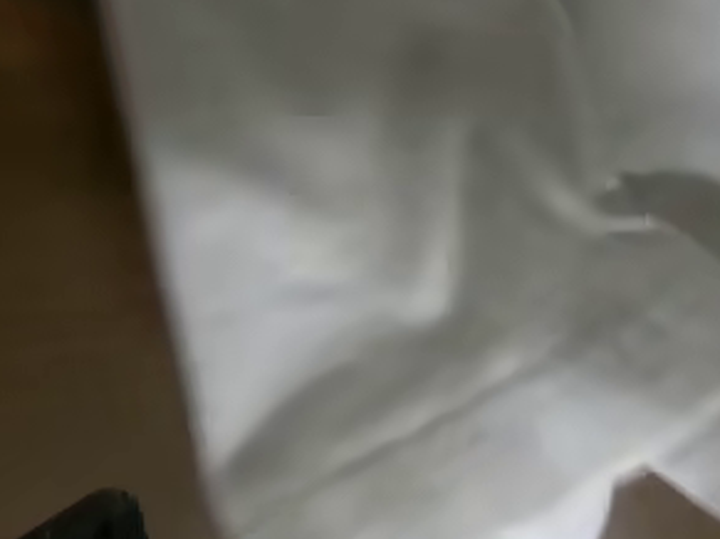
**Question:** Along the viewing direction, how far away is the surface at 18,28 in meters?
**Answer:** ~0.138 m

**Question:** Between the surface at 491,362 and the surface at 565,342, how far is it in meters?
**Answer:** ~0.015 m

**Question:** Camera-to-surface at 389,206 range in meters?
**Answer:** ~0.145 m

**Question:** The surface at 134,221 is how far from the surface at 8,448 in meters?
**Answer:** ~0.049 m

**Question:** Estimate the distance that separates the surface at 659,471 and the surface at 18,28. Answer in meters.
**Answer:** ~0.143 m

